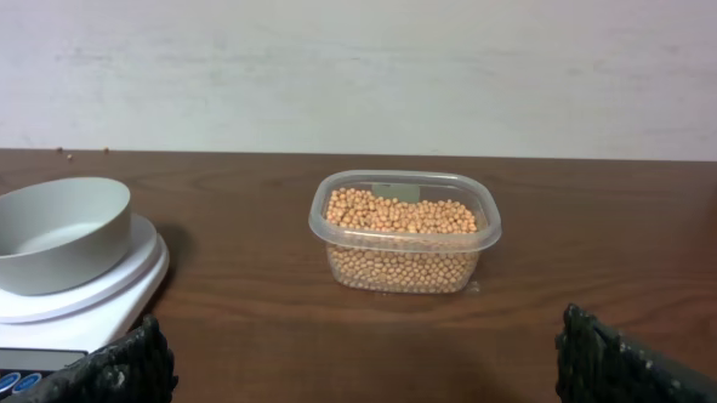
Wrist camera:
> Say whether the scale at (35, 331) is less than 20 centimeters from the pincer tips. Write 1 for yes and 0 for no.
0
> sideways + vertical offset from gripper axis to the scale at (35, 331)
23.5 centimeters left / 12.4 centimeters down
